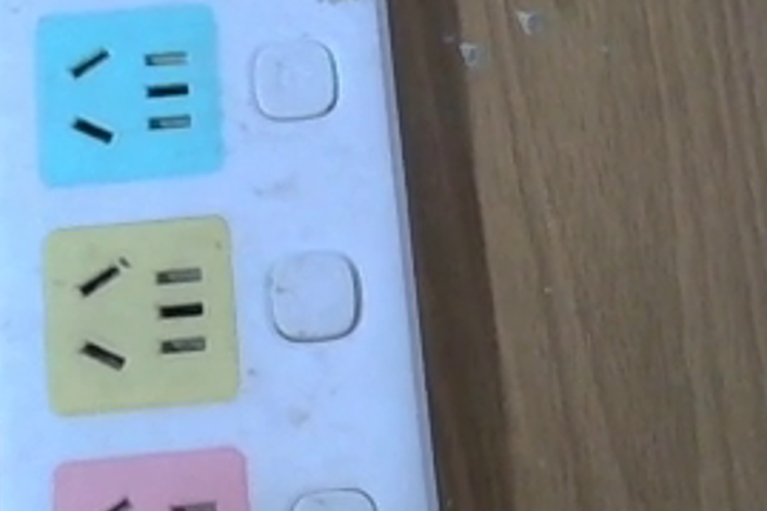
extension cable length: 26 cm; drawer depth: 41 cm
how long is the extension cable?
26 cm

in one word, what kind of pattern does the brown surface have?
woodgrain

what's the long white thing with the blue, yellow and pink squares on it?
it's a power strip.

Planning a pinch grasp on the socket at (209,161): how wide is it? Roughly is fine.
Roughly 0.03 metres.

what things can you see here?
a white power strip with coloured sockets and buttons, lying on a brown surface.

